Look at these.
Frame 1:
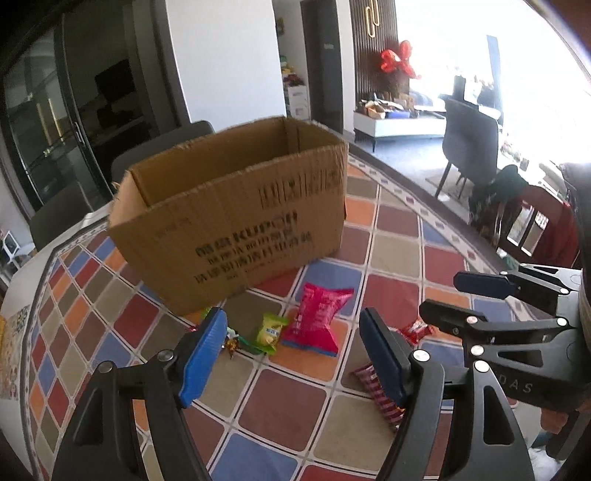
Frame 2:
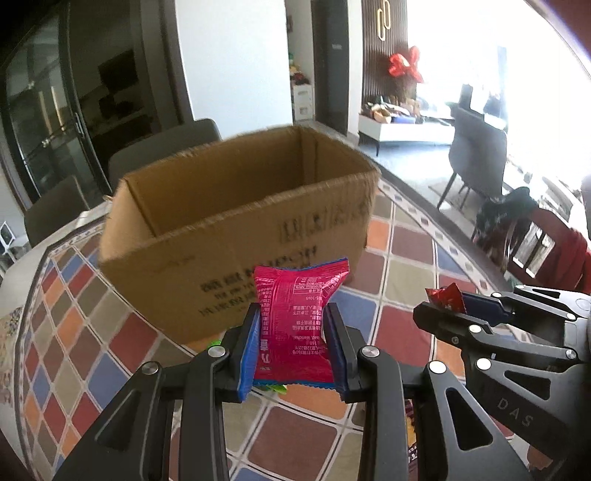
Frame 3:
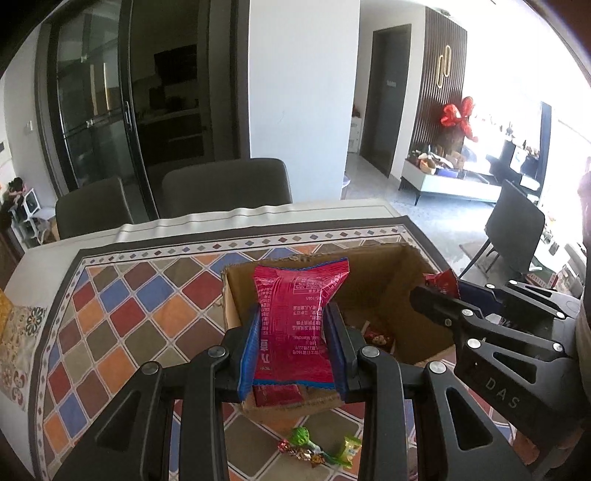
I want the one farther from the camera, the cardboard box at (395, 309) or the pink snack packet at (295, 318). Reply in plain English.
Of the two, the cardboard box at (395, 309) and the pink snack packet at (295, 318), the farther is the cardboard box.
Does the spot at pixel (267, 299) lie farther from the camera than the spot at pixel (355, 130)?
no
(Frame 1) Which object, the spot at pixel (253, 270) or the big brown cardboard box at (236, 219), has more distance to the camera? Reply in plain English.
Of the two, the spot at pixel (253, 270) and the big brown cardboard box at (236, 219), the farther is the spot at pixel (253, 270).
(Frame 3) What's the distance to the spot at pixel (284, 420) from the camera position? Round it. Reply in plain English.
The estimated depth of the spot at pixel (284, 420) from the camera is 9 in.
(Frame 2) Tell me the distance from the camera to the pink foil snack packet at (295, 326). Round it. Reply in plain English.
Seen from the camera, the pink foil snack packet at (295, 326) lies at a depth of 4 in.
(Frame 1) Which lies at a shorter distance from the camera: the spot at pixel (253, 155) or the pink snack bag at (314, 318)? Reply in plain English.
Of the spot at pixel (253, 155) and the pink snack bag at (314, 318), nearest the camera position is the pink snack bag at (314, 318).
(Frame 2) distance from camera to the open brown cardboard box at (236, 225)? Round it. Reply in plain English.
The camera sees the open brown cardboard box at (236, 225) at a depth of 6 in.
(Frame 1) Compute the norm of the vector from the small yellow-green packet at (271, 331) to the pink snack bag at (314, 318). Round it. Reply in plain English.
A string stretched from the small yellow-green packet at (271, 331) to the pink snack bag at (314, 318) would measure 2 in.
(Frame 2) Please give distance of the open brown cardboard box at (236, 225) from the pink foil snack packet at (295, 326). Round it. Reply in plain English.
The open brown cardboard box at (236, 225) and the pink foil snack packet at (295, 326) are 3 in apart.
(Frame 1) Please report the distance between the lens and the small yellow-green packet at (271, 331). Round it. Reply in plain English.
The depth of the small yellow-green packet at (271, 331) is 8 in.
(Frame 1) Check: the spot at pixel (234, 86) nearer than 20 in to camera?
no
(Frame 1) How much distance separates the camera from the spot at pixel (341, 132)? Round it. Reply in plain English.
In camera coordinates, the spot at pixel (341, 132) has a depth of 103 in.
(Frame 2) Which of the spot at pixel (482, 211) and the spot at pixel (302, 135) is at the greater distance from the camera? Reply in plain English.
Of the pair the spot at pixel (482, 211) and the spot at pixel (302, 135), the one farther out is the spot at pixel (482, 211).
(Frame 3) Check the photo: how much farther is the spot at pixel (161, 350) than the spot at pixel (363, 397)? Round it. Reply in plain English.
From the camera, the spot at pixel (161, 350) is more distant than the spot at pixel (363, 397) by 9 in.
